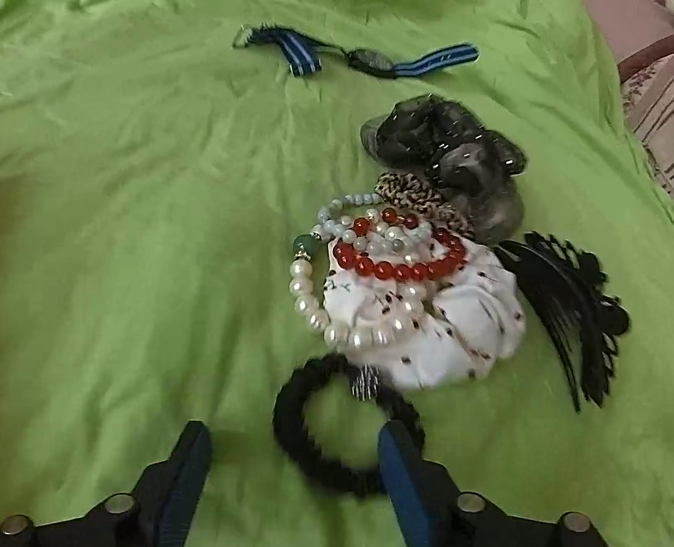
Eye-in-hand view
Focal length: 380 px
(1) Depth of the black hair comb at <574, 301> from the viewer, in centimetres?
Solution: about 17.1 cm
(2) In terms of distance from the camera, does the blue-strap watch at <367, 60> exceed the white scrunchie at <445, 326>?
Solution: yes
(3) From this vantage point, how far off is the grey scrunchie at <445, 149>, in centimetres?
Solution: about 17.7 cm
